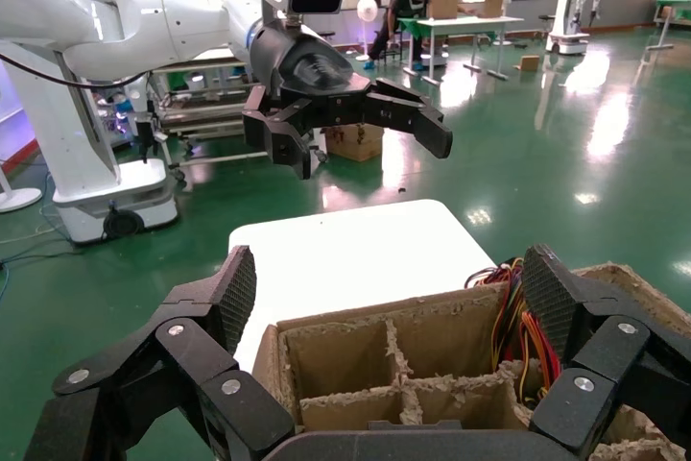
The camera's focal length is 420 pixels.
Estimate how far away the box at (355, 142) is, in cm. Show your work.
Real span ≈ 44.8 cm
Edges: (326, 142), (381, 142)
Span in the image = 381 − 326 = 55 px
Distance from the camera = focal length × real span ÷ span in the image = 420 × 44.8 ÷ 55 = 342.1 cm
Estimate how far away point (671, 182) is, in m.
2.826
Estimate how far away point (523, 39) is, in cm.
718.8
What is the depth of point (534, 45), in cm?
680.2
